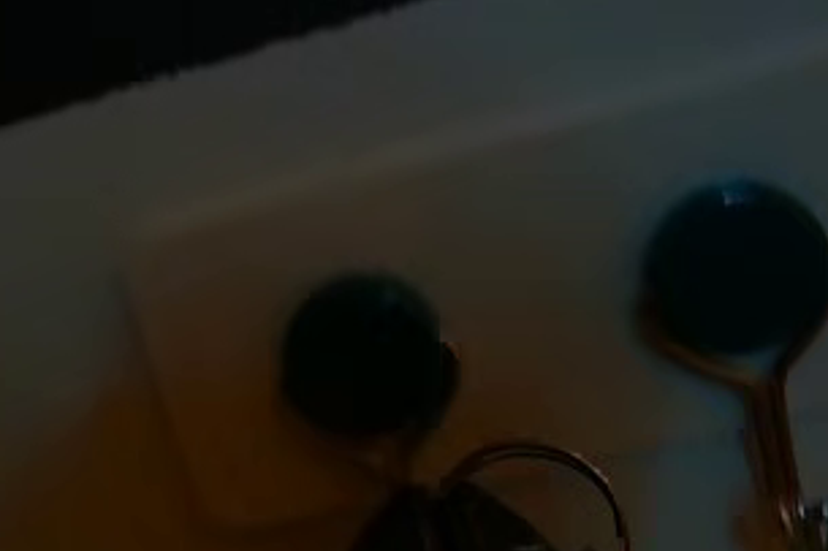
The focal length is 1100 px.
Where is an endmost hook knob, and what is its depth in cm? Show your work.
Location: (367, 348)
Endpoints: (280, 356), (454, 356)
Size in pixels = 454 - 280 = 174 px
Real size: about 2.1 cm
Depth = focal length * real size / size in pixels = 1100 * 2.1 / 174 = 13.3 cm
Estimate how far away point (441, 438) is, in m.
0.138
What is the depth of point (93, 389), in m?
0.144
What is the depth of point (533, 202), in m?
0.135
